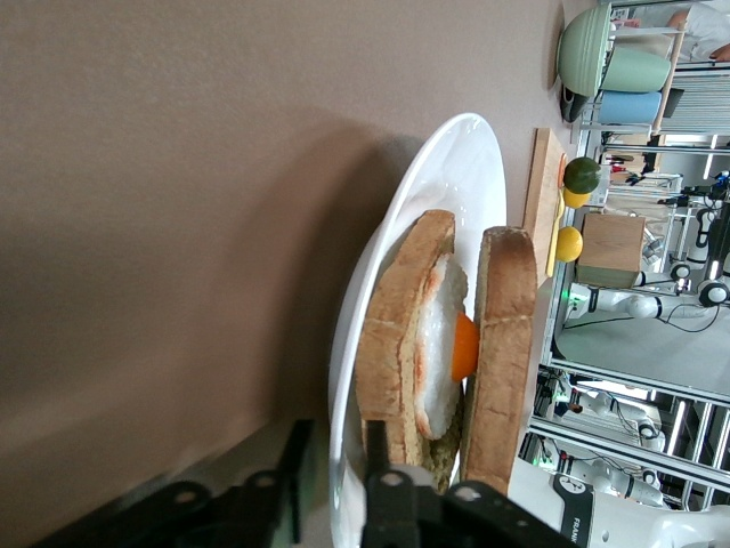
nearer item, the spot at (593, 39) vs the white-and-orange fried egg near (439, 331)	the white-and-orange fried egg near (439, 331)
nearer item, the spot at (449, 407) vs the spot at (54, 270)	the spot at (54, 270)
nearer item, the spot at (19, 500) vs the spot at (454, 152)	the spot at (19, 500)
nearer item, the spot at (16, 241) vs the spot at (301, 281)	the spot at (16, 241)
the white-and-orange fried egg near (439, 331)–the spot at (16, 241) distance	152 millimetres
